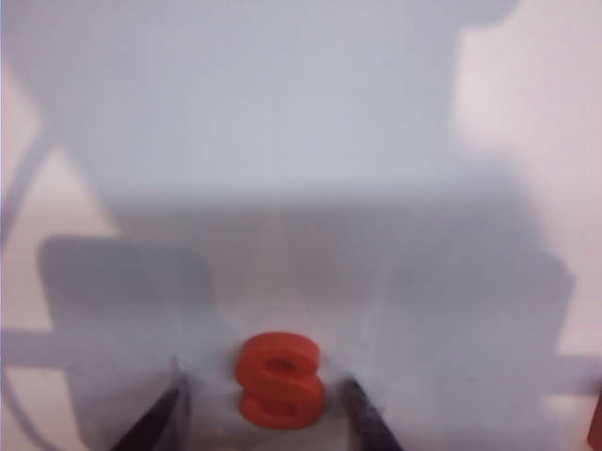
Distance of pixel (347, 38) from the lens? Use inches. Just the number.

2.9

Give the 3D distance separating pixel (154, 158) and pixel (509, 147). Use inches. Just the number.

2.7

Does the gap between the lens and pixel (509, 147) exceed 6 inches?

nope

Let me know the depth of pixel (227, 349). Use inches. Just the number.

3.9

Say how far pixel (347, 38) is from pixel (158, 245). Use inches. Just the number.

2.2

